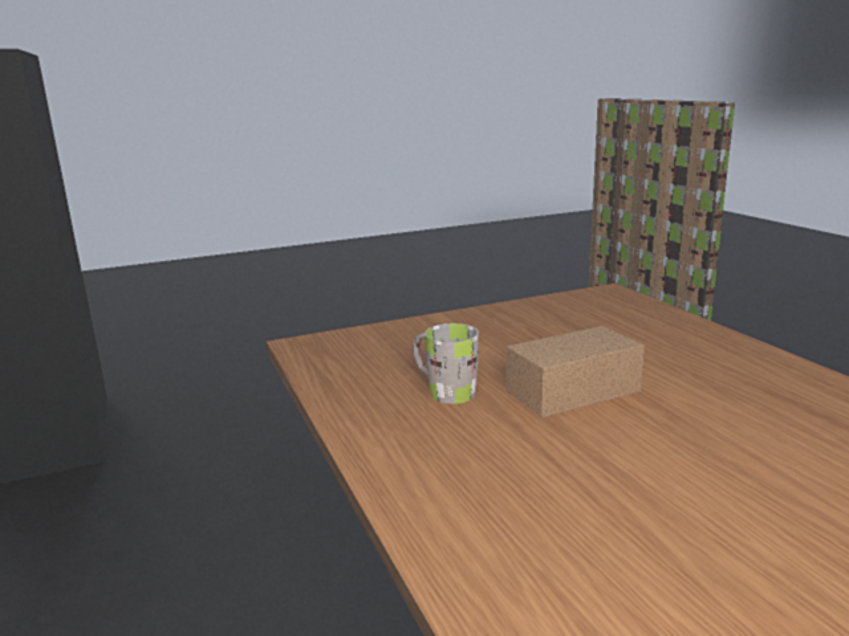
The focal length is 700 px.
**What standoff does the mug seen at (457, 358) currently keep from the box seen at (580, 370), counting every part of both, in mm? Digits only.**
44

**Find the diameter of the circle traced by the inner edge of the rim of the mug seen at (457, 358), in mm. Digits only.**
78

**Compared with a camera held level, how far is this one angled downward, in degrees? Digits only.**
19

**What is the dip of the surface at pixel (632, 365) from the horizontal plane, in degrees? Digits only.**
90

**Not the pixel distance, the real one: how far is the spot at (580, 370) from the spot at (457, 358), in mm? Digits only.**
182

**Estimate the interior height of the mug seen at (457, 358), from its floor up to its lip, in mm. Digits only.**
99

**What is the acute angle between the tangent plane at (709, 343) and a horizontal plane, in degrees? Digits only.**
0

